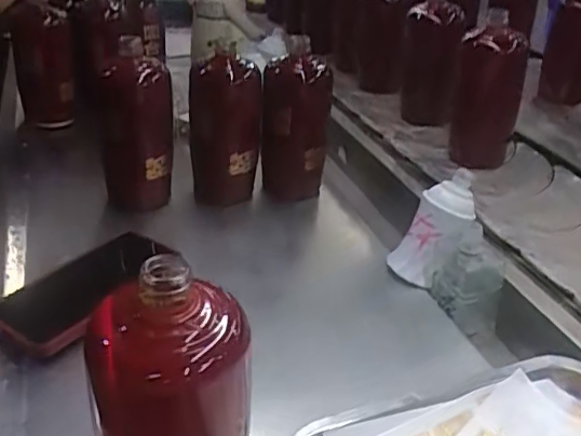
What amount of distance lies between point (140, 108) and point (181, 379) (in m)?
0.540

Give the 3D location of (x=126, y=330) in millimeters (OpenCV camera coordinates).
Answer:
(-80, 55, 302)

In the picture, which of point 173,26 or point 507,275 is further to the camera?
point 173,26

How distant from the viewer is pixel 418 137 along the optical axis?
2.999 feet

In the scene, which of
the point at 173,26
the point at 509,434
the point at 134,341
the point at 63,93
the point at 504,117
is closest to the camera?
the point at 134,341

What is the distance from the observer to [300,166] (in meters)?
0.763

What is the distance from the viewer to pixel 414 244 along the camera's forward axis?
2.076 feet

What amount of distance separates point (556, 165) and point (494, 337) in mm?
315

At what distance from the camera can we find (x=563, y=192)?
757mm

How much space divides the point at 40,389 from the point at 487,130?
60.5 centimetres

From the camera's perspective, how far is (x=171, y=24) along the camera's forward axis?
1.205 m

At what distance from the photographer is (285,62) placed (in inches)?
29.44

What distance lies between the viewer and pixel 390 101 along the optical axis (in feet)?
3.290

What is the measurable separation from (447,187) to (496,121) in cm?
23.1

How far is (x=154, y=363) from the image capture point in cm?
28.7

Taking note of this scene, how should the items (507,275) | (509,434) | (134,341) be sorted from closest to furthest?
(134,341)
(509,434)
(507,275)

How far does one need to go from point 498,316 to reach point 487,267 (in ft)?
0.193

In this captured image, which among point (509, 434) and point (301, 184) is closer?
point (509, 434)

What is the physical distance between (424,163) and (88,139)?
1.552ft

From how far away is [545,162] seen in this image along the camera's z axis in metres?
0.821

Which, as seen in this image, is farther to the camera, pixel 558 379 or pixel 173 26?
pixel 173 26

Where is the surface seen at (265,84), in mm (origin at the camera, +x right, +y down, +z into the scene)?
(-31, -163, 760)

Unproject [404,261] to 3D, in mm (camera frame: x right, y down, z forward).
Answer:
(117, 45, 637)
